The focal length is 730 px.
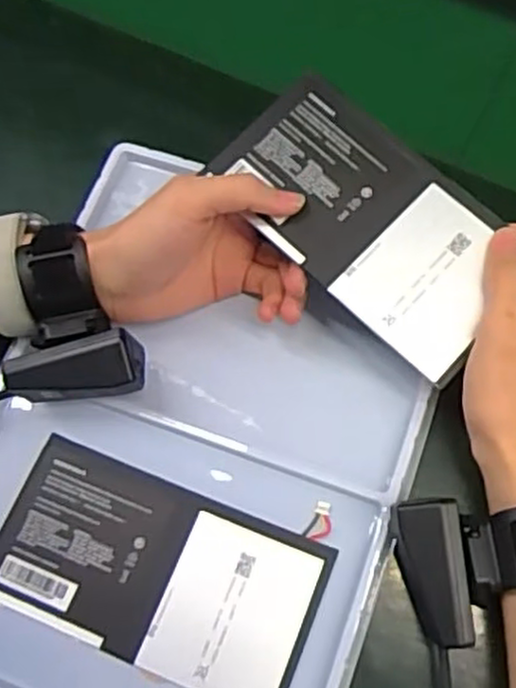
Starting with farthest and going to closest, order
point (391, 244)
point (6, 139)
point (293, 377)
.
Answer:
point (6, 139)
point (293, 377)
point (391, 244)

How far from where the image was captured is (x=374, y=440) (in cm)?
40.2

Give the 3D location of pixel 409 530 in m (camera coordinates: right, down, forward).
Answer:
(0.075, 0.092, 0.359)

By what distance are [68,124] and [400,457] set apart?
0.311 metres

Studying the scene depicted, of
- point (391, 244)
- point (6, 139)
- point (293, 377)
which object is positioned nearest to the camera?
point (391, 244)

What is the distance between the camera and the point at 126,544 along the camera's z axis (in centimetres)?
40.0

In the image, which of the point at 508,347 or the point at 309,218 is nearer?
the point at 508,347

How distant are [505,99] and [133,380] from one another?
30.6 centimetres

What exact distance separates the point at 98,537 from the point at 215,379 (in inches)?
4.19

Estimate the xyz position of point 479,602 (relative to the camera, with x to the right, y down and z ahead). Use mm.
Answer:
(109, 127, 357)

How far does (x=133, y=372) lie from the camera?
39.2cm

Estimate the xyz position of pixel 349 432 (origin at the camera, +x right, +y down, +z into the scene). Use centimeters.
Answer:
(5.1, 4.9, 40.6)

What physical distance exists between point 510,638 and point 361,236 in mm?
210

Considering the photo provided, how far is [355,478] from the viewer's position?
0.394 m

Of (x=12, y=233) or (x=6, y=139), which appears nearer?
(x=12, y=233)

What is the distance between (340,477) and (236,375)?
0.085m

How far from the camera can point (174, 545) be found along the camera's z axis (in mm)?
399

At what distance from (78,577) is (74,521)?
30 millimetres

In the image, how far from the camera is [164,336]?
440mm

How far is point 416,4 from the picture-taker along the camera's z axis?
526mm

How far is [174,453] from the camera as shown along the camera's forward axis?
417 mm

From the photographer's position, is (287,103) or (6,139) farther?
(6,139)

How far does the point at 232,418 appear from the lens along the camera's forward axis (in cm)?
41.5
